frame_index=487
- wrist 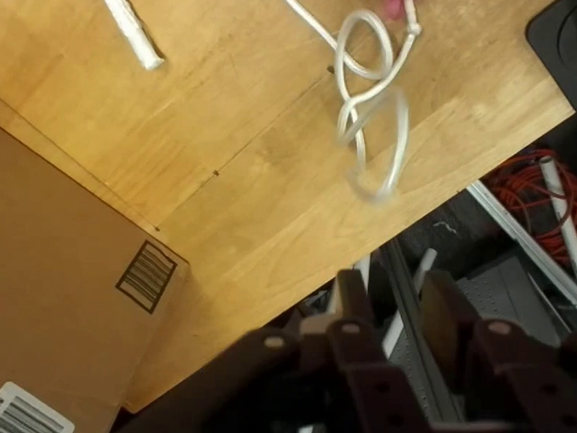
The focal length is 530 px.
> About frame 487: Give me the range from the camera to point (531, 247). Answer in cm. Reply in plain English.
Its depth is about 129.9 cm.
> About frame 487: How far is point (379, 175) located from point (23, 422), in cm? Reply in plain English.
About 31.7 cm.
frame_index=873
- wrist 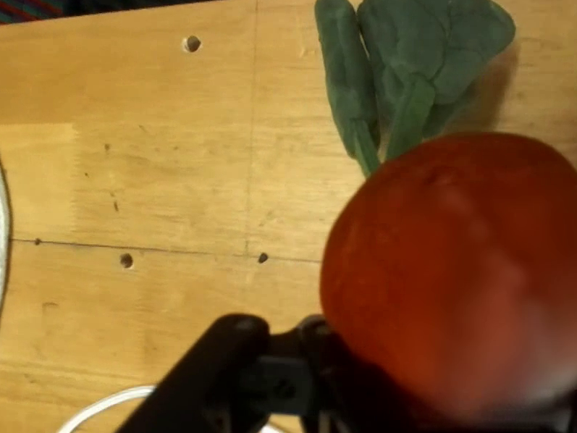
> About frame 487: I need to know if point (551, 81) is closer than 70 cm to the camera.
yep
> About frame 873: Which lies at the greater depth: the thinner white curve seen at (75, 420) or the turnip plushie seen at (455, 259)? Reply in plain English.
The thinner white curve is deeper.
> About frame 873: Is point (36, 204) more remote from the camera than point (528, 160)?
yep
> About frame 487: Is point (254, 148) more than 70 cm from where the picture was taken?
nope
